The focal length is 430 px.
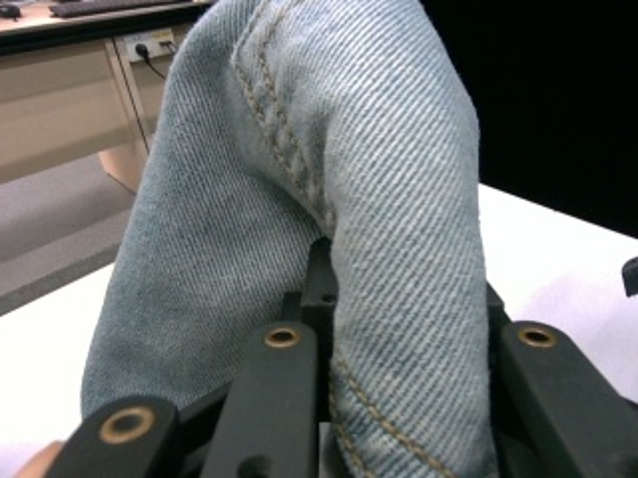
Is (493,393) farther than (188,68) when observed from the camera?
No

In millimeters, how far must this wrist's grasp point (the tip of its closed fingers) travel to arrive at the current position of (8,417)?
386

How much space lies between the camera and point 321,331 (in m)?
0.082

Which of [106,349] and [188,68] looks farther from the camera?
[106,349]

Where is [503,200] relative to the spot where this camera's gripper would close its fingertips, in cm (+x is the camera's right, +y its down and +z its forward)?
(23.0, -6.0, 45.2)

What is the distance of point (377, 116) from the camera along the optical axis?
0.235 ft

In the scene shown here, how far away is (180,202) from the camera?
0.341 feet

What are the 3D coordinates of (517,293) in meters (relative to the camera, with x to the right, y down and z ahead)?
(0.200, 0.055, 0.423)

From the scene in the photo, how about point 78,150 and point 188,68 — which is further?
point 78,150

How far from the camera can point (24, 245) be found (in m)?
1.732

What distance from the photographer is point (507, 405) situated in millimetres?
71

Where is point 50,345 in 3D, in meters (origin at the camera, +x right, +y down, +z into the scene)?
(-0.251, 0.100, 0.420)

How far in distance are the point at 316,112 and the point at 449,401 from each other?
53mm

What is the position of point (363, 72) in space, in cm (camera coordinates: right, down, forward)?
(0.8, -2.9, 7.4)

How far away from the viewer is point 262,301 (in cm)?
10.4

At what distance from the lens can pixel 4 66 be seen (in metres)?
1.304

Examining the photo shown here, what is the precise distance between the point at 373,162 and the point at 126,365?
3.47 inches

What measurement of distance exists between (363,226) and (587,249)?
0.495 m

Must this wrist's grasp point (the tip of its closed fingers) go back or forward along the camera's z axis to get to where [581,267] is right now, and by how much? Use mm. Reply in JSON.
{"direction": "forward", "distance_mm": 332}

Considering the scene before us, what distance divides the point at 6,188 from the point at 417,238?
255.4cm

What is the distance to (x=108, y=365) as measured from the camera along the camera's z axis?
0.391 ft

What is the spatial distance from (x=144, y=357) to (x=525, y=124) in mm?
1116

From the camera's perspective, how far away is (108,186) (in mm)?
2065

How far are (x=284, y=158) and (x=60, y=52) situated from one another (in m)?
1.602

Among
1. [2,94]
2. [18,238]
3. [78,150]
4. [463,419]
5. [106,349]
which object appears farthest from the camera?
[18,238]

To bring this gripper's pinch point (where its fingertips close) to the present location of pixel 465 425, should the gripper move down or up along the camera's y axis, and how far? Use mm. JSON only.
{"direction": "down", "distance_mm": 21}

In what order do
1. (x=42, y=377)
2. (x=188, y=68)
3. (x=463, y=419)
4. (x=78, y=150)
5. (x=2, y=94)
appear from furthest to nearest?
(x=78, y=150) → (x=2, y=94) → (x=42, y=377) → (x=188, y=68) → (x=463, y=419)
